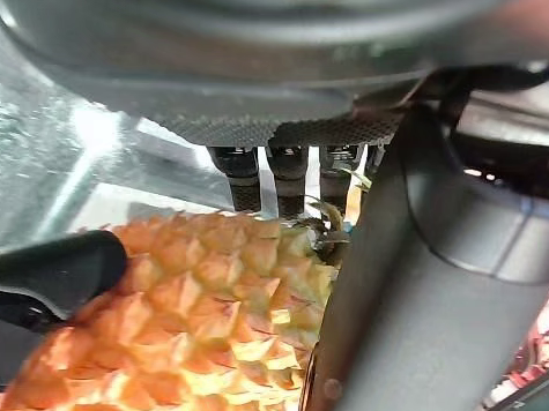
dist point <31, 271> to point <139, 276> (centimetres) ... 2.7
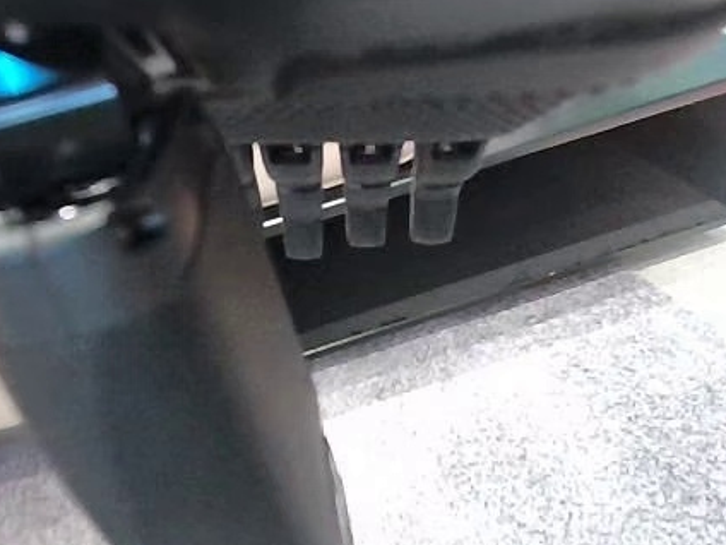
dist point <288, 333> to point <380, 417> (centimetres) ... 48.2
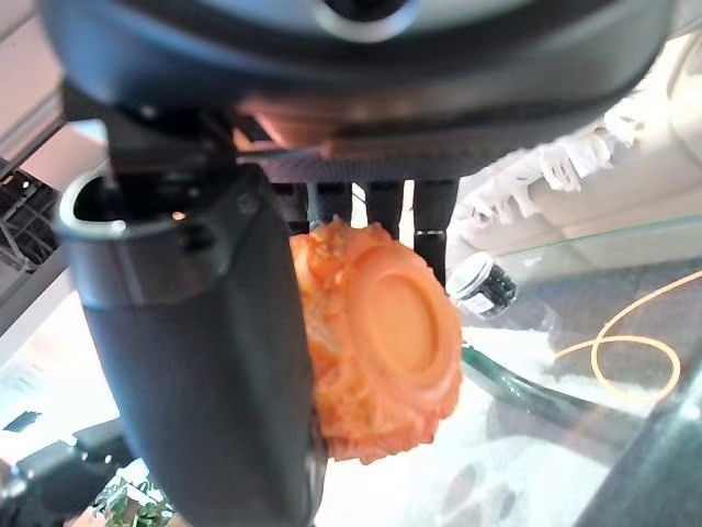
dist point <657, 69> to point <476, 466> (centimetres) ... 54.7
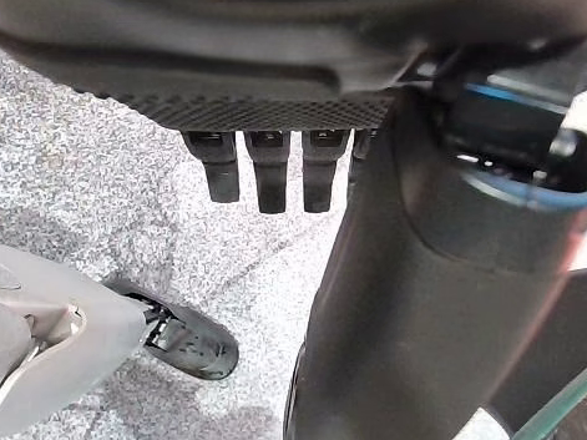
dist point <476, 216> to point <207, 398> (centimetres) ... 48.5
